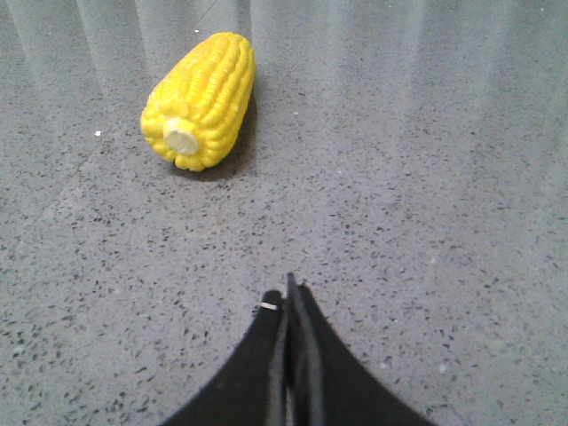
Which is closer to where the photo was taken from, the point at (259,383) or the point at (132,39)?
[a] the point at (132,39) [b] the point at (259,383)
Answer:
b
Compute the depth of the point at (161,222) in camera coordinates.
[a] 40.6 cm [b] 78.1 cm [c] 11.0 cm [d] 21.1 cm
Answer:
d
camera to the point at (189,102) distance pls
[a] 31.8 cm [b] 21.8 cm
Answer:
b
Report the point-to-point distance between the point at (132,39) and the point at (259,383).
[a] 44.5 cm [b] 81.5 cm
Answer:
a
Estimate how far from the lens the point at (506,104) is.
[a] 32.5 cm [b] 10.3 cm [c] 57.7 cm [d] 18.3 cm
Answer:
a
